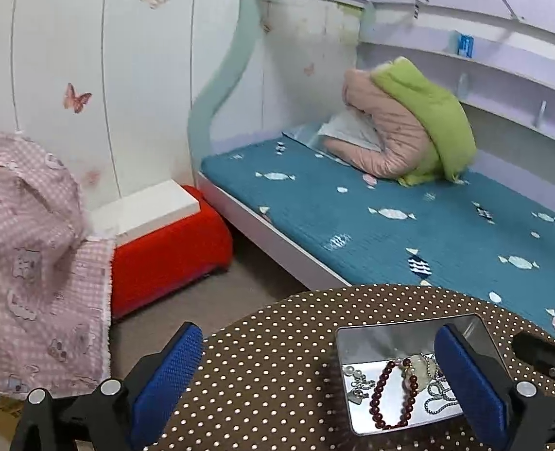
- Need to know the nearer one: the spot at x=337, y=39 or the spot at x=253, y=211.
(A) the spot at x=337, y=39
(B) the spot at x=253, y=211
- B
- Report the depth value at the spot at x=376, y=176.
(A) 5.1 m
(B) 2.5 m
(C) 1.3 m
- C
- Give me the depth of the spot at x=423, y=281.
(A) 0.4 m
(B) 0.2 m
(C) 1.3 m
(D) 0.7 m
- D
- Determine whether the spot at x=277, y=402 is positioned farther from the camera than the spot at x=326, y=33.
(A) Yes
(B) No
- B
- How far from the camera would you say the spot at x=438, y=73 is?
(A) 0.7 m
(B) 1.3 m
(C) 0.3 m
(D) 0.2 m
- B
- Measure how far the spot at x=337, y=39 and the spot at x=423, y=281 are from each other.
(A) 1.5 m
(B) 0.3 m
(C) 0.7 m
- A
